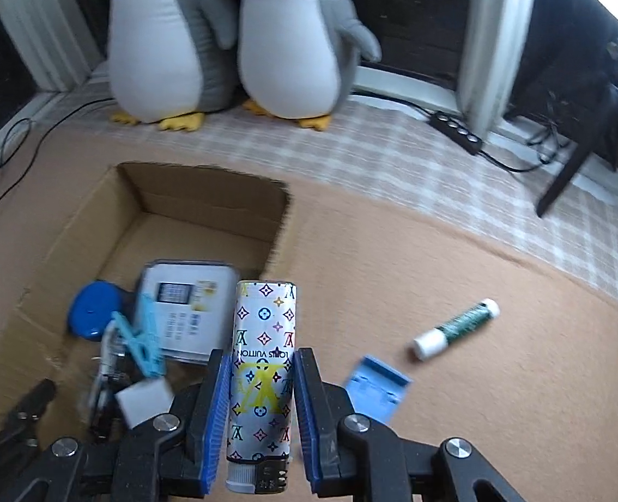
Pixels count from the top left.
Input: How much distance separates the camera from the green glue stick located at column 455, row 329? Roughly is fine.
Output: ~21 cm
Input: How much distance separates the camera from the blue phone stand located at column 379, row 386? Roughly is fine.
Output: ~20 cm
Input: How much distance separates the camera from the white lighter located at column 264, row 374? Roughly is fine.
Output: ~11 cm
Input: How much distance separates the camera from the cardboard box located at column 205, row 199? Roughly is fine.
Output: ~25 cm
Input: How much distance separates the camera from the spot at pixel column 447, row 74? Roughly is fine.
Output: ~35 cm
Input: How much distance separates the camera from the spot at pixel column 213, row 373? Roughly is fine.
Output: ~9 cm
